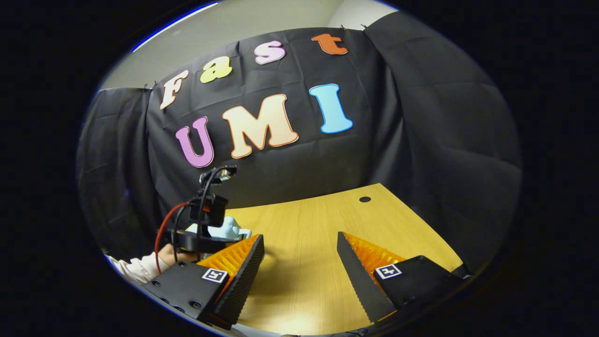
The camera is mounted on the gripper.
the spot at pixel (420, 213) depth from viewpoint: 28.7 inches
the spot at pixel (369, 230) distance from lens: 17.8 inches
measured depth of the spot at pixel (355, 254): 3.9 inches
